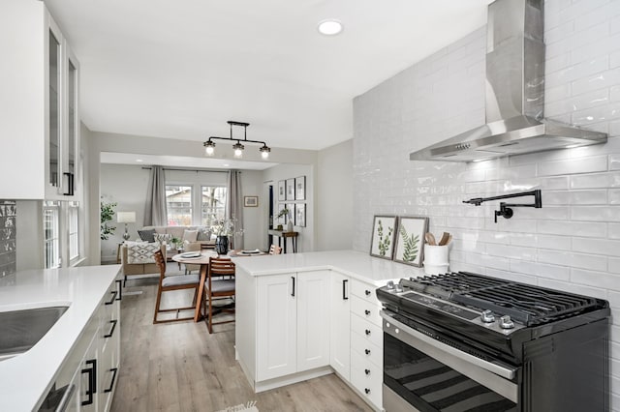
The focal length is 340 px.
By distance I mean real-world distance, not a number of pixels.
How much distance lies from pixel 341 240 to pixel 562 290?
431cm

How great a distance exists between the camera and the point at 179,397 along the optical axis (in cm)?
245

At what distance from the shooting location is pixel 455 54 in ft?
7.54

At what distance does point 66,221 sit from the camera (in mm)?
3715

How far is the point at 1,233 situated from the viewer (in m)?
2.06

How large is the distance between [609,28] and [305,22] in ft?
4.96

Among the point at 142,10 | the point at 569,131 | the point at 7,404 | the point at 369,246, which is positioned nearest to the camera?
the point at 7,404

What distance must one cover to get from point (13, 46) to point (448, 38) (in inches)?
96.5

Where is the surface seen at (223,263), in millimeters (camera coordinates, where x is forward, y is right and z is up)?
(3799, -975, -648)

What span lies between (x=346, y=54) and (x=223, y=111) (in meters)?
1.97

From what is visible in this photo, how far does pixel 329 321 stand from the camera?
2.68 metres

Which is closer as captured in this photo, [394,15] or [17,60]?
[17,60]

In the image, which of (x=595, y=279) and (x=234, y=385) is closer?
(x=595, y=279)

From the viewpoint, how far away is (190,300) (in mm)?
5043

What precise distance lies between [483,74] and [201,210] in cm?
879

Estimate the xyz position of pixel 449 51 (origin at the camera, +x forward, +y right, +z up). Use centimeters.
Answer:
(235, 97, 108)

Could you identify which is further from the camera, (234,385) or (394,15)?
(234,385)

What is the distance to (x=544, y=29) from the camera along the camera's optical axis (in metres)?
1.74

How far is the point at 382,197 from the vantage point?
3.04m

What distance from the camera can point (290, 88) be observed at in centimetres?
325

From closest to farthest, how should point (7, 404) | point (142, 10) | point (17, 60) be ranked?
point (7, 404)
point (17, 60)
point (142, 10)

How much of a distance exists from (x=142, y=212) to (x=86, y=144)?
4663 millimetres

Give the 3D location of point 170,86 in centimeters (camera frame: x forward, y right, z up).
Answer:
(320, -131, 113)
